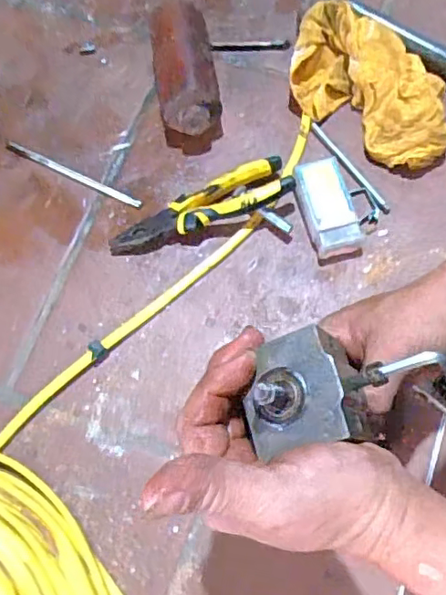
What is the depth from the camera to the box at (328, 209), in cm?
53.6
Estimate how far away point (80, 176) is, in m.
0.55
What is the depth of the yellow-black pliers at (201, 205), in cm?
52.8
